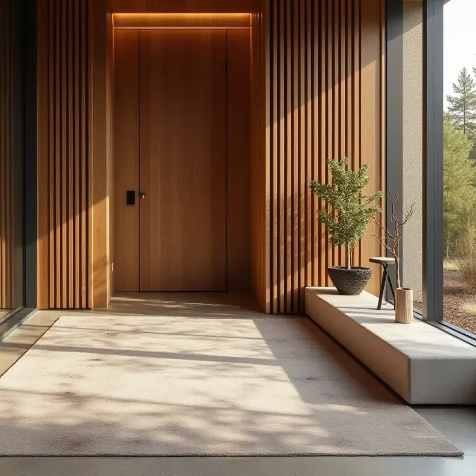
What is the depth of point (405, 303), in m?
4.773
